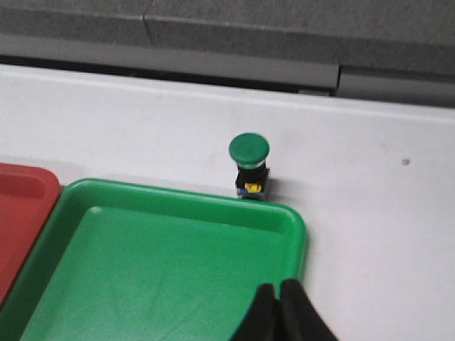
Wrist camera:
Centering the tool tip on the green button calls for a sideways translation of 3 centimeters to the left.
Lining my fingers up with the red tray at <29, 188> takes a sideways move of 26 centimeters to the left.
To center on the green tray at <148, 272>, the arm must translate left.
